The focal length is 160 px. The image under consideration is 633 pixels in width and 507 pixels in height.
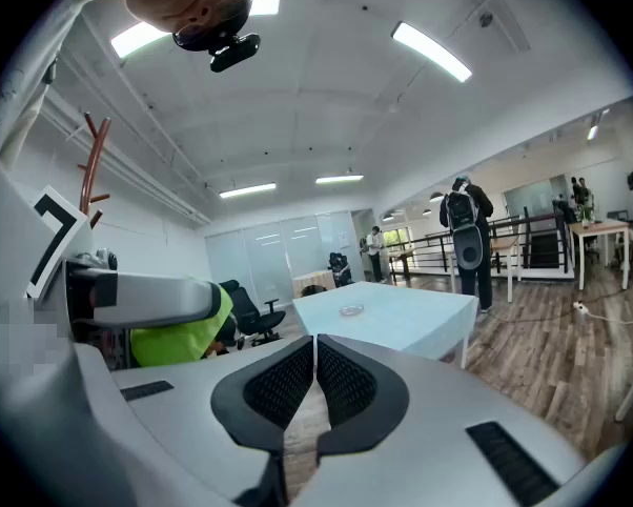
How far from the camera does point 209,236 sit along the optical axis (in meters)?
3.754

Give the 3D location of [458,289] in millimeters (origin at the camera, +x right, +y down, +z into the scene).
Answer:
(2443, 621, 2138)

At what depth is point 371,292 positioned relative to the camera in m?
1.189

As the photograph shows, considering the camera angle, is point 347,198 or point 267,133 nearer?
point 267,133

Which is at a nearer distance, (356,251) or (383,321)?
(383,321)

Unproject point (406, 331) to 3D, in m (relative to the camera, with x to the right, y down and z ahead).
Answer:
(0.362, 0.317, 0.551)

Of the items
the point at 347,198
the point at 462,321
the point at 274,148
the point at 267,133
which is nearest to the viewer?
the point at 462,321

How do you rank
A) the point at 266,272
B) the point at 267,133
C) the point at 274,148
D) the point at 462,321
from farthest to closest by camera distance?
the point at 266,272
the point at 274,148
the point at 267,133
the point at 462,321

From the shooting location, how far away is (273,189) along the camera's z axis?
4185mm

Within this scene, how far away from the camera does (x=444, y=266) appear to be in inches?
121.64

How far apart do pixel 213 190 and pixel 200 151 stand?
32.94 inches

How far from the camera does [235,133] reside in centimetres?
230.4

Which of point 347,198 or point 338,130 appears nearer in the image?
point 338,130

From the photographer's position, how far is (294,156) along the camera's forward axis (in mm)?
3400

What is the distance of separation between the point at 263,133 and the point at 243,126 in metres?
0.408

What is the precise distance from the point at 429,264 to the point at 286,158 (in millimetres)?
4860

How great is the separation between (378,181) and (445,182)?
210.5cm

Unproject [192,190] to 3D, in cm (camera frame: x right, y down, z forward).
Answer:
(-307.6, -155.9, 325.6)

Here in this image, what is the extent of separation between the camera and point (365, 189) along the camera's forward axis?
480.6 cm

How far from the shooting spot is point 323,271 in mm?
3704

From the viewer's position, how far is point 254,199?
406.9 centimetres

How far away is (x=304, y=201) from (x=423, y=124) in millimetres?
3486

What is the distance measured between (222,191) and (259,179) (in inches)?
50.83
